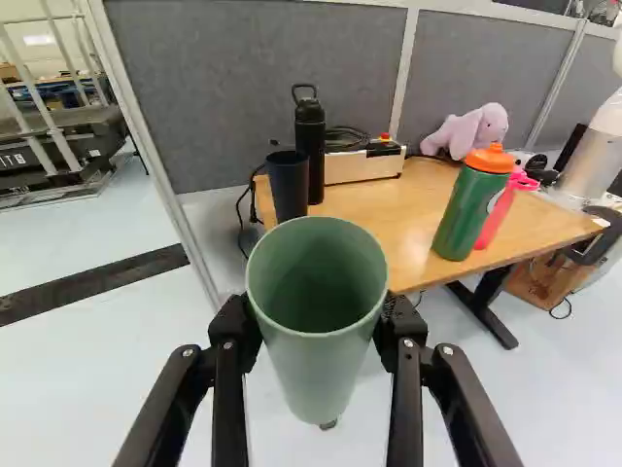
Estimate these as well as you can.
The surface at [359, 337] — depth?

11.1 cm

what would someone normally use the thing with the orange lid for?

it's normally used for carrying and drinking water or other drinks.

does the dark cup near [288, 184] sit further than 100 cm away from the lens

nope

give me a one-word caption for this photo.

gripping

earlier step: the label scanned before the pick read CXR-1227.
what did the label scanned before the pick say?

the label said CXR-1227.

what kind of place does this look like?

it looks like an indoor workspace or lab with partition panels and a pale floor.

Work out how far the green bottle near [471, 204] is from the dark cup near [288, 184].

33.4 cm

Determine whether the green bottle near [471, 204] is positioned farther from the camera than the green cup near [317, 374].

yep

